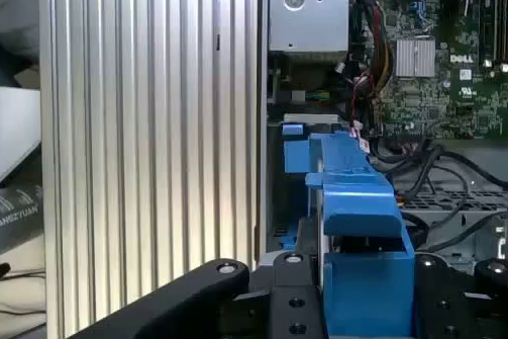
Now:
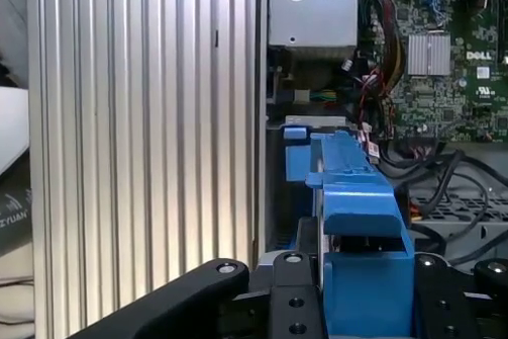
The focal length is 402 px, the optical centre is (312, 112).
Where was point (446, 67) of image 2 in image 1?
[431, 69]
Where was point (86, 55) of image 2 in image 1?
[95, 57]
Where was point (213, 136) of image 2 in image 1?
[215, 133]
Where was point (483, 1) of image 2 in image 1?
[463, 10]
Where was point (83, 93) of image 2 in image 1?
[92, 93]
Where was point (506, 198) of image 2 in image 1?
[487, 191]
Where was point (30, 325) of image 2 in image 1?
[40, 315]
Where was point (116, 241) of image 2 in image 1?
[123, 232]
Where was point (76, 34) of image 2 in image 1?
[85, 38]
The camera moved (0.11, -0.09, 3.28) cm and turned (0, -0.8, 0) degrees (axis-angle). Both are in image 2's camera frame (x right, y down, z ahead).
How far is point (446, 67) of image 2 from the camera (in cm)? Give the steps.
Match in image 1: (431, 69)
Lens distortion: small
Without the rotation = (431, 69) rotated by (0, 0.8, 0) degrees = (437, 69)
Disparity in x = 437 - 446 = -9 px, too small to triangulate
Depth by eye ≈ 41.9 cm
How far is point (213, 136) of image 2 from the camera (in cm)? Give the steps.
Match in image 1: (215, 133)
Lens distortion: small
Without the rotation = (215, 133) rotated by (0, 0.8, 0) degrees = (221, 133)
Disparity in x = 221 - 213 = 8 px, too small to triangulate
Depth by eye ≈ 45.8 cm
